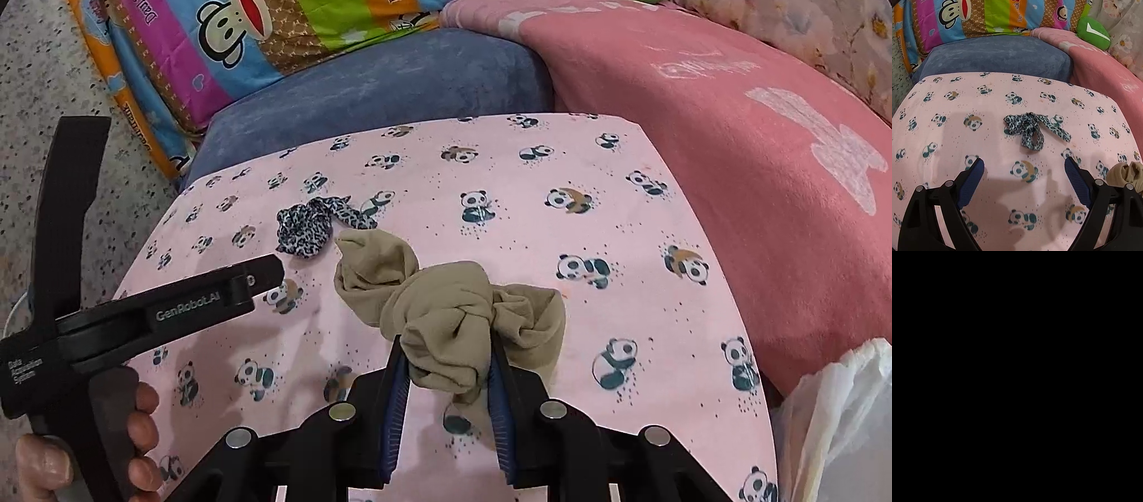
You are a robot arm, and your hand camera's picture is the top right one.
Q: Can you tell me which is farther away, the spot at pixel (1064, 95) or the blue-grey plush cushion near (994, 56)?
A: That's the blue-grey plush cushion near (994, 56).
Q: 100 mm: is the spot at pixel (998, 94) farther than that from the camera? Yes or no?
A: yes
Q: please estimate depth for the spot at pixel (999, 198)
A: About 127 mm.
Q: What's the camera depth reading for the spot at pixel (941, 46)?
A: It's 438 mm away.
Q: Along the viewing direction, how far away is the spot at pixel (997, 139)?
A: Depth: 176 mm.
